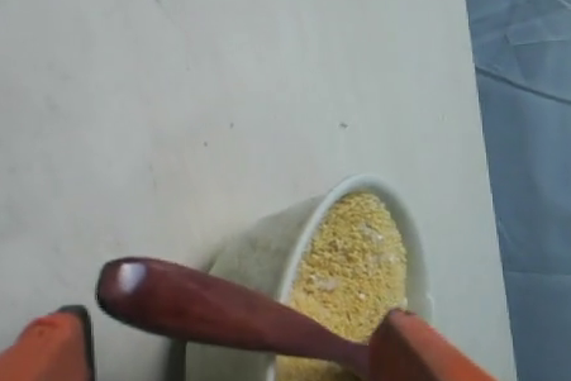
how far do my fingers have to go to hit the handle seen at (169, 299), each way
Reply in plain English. You'd move 1.4 cm to the left, 0.8 cm up and 0.6 cm forward.
